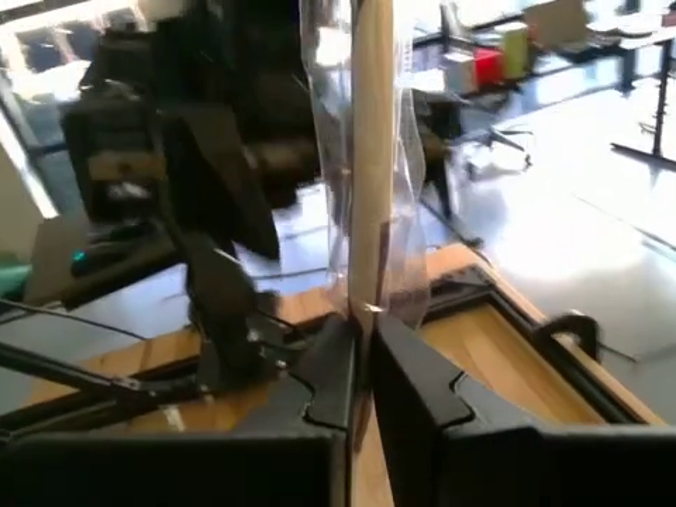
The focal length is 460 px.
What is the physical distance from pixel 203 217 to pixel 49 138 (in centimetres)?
374.5

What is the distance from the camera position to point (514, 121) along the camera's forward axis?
3.63 m

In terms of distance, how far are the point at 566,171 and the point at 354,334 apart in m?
3.28

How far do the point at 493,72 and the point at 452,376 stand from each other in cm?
230.5

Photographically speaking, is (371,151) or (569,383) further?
(569,383)

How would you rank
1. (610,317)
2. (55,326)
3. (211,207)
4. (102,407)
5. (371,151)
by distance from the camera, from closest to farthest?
(371,151) < (211,207) < (102,407) < (610,317) < (55,326)

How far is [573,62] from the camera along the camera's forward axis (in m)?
2.16

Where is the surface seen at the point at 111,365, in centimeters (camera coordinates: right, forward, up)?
(-36.8, 72.7, -18.2)

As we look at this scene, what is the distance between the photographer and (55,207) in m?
3.40

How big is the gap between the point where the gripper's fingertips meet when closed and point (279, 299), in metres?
0.68

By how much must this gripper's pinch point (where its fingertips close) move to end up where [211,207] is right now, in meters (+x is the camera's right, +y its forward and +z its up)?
(-0.064, 0.095, 0.039)

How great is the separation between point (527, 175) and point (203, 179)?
10.379ft

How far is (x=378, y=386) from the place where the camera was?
3.54 inches

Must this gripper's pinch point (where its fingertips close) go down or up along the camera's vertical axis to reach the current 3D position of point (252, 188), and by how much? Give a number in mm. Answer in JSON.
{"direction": "up", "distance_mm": 45}

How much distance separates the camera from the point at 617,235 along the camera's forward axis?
2.25 m

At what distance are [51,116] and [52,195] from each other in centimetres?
58.7

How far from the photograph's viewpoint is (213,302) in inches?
22.35

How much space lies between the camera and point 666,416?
137.5 centimetres

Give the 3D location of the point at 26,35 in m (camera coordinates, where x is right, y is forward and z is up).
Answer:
(-2.100, 2.959, 1.463)

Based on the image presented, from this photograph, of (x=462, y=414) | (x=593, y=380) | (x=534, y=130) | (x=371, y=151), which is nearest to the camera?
(x=462, y=414)

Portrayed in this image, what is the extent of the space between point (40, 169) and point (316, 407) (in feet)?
12.97

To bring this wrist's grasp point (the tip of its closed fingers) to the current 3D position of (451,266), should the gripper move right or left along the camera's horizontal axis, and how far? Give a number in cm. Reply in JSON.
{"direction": "right", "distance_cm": 17.8}

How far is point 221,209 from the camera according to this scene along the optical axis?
197 millimetres

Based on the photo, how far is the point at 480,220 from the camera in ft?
8.74

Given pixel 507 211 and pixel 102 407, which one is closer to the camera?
pixel 102 407

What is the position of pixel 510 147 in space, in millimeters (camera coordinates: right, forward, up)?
(1284, 3435, 794)
